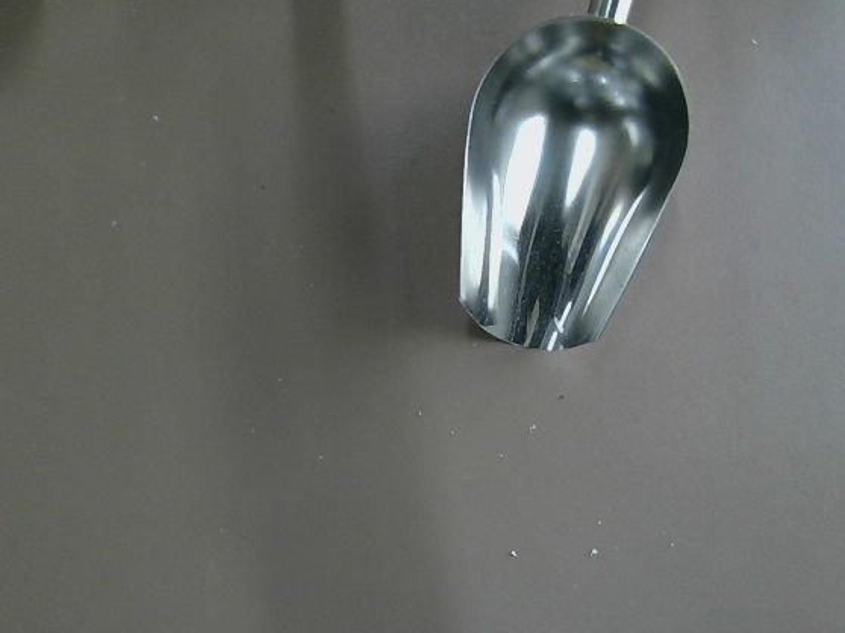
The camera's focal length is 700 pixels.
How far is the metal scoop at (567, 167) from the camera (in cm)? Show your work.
Actual size ≈ 9.4 cm
Endpoints: (465, 156), (674, 180)
Apparent size = √((674 − 465)² + (180 − 156)²) = 210 px
Distance from the camera = focal length × actual size ÷ apparent size = 700 × 9.4 ÷ 210 = 31.3 cm
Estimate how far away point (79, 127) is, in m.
0.355
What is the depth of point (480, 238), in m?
0.318
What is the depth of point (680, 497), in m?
0.344
